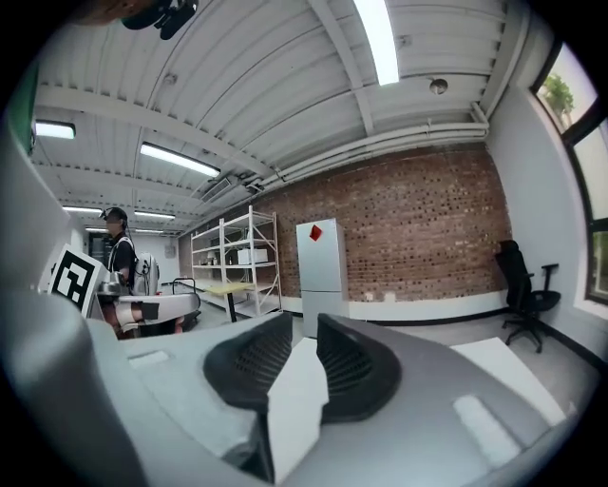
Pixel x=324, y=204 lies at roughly 227 cm from the camera.
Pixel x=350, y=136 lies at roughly 187 cm from the camera.
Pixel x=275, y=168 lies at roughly 220 cm from the camera.
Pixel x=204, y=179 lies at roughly 247 cm from the camera.
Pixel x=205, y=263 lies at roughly 315 cm from the camera.
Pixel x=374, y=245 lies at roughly 188 cm from the camera.
